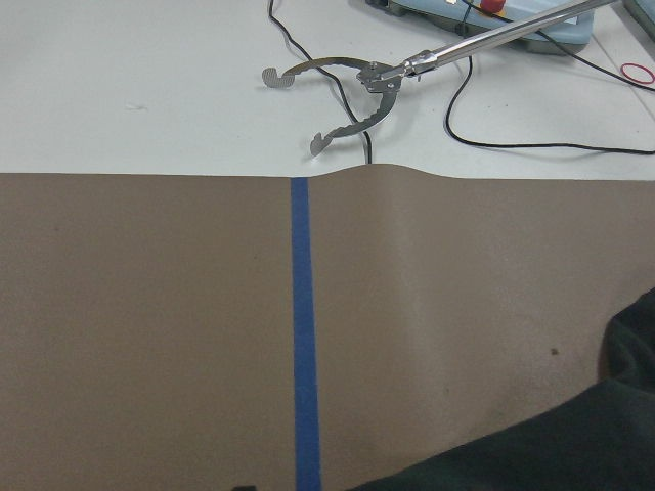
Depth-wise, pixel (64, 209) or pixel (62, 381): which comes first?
Pixel (62, 381).
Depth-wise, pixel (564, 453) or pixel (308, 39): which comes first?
Pixel (564, 453).
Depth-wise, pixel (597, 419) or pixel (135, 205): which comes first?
Pixel (597, 419).
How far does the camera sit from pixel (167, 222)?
It's about 0.261 meters away.
